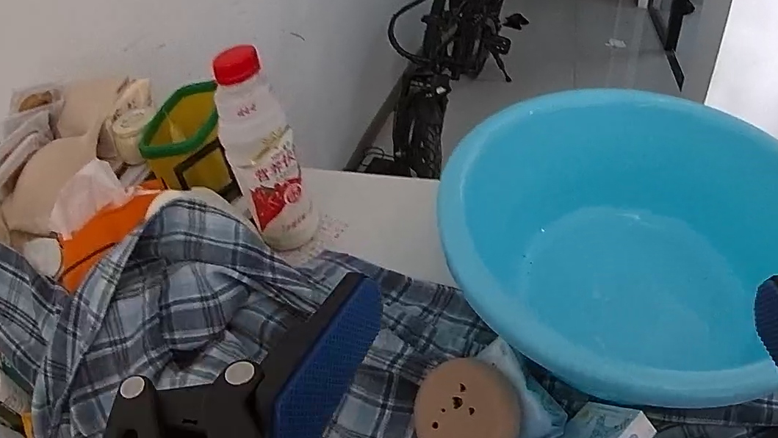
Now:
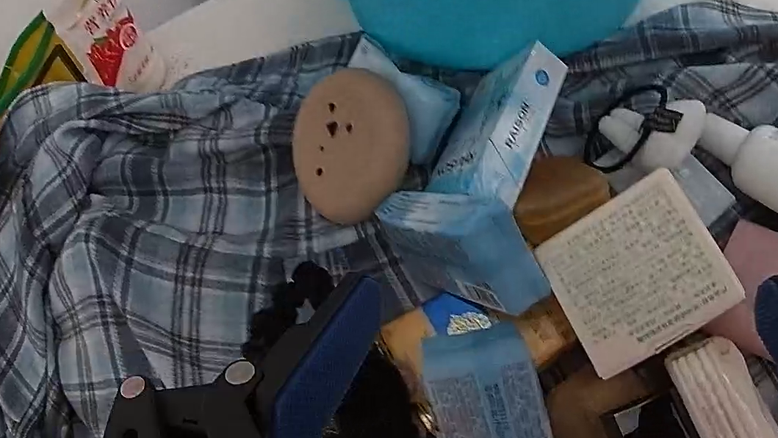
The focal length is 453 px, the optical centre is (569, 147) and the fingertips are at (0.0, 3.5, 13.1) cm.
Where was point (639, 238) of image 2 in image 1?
out of view
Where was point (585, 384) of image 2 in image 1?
out of view
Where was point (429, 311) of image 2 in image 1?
out of view
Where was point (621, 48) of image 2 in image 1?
[707, 414]
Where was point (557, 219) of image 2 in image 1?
out of view
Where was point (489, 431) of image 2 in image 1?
out of view
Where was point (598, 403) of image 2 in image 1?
out of view
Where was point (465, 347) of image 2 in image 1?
out of view
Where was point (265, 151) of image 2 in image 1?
[392, 378]
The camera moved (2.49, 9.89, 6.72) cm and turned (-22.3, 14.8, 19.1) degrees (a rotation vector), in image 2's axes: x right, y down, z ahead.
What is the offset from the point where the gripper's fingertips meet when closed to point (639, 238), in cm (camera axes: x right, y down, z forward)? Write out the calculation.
Same point in image 1: out of view, so can't triangulate
Depth by eye ≈ 15.6 cm
Right of the camera = (x - centre x) × depth / focal length = (639 - 569) × 15.6 / 453 = 2.4 cm
Down from the camera = (y - centre y) × depth / focal length = (238 - 147) × 15.6 / 453 = 3.1 cm
From the fingertips = (right, down, depth) - fingertips = (2.4, 3.1, 15.6) - (0.0, 3.5, 13.1) = (2.4, -0.4, 2.5) cm
If I closed now, would that point be between the fingertips? no
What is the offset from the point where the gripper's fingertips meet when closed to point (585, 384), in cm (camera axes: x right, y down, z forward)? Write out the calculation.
Same point in image 1: out of view, so can't triangulate
Depth by eye ≈ 17.3 cm
Right of the camera ≈ 0.7 cm
Down from the camera ≈ 10.1 cm
From the fingertips = (right, down, depth) - fingertips = (0.7, 10.1, 17.3) - (0.0, 3.5, 13.1) = (0.7, 6.6, 4.2) cm
If I closed now, would that point be between the fingertips? no
